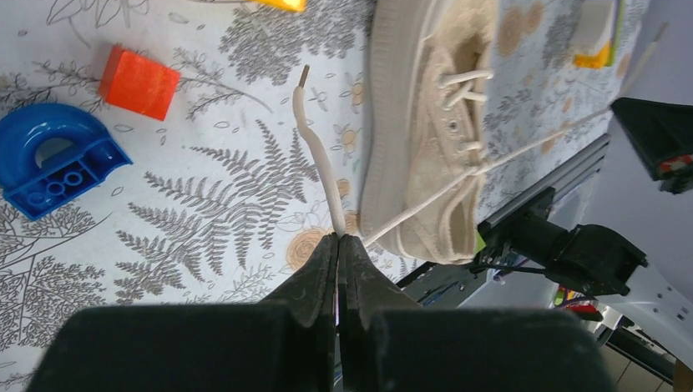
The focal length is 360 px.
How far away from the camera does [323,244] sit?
0.127m

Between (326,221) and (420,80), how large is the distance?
13.5 cm

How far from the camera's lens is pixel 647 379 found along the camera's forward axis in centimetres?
364.3

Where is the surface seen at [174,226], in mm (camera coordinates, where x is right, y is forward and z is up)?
(-107, 222, -19)

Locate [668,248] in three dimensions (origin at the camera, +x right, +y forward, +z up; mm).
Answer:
(629, 690, -102)

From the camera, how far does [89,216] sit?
0.191 m

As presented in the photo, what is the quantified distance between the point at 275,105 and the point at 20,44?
122mm

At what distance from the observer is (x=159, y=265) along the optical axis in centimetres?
22.6

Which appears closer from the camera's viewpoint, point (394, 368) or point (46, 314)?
point (394, 368)

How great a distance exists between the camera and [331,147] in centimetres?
27.4

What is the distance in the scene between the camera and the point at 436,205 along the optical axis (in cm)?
26.5

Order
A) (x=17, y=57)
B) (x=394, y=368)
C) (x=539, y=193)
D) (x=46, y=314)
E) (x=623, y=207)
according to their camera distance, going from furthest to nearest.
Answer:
1. (x=623, y=207)
2. (x=539, y=193)
3. (x=46, y=314)
4. (x=17, y=57)
5. (x=394, y=368)

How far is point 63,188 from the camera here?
0.528 feet

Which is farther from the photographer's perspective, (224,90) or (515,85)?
(515,85)

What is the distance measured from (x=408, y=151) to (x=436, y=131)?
0.025 metres

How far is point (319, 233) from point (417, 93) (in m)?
0.138

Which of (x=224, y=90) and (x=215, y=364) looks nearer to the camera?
(x=215, y=364)

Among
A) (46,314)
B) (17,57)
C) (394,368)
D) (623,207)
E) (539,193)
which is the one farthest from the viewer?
(623,207)

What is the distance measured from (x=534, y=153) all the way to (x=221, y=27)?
456 mm

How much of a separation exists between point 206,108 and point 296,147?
6.8 centimetres

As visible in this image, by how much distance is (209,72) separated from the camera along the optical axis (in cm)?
20.0

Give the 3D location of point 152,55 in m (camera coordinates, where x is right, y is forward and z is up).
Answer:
(-0.098, 0.180, 0.071)

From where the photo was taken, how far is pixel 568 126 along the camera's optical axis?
53.4 centimetres
